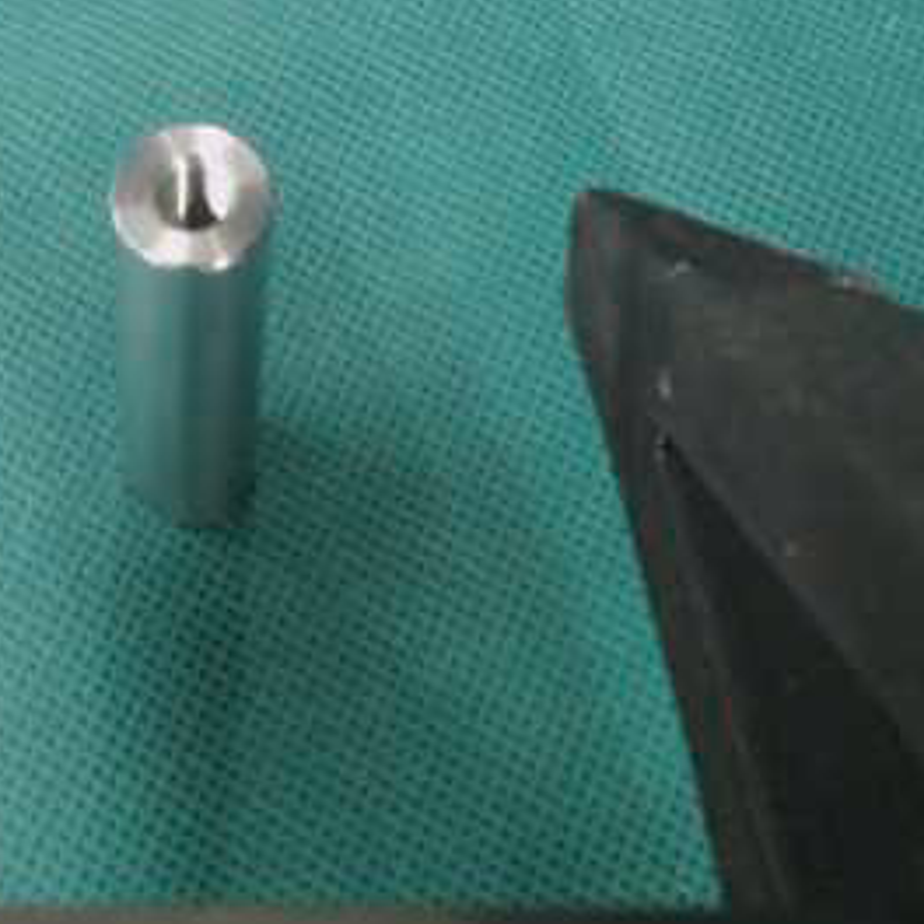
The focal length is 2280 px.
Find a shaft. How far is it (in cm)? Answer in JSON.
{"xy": [187, 323], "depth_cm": 16.3}
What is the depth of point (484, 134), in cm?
21.7
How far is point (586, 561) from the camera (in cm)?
19.5
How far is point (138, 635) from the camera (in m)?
0.19
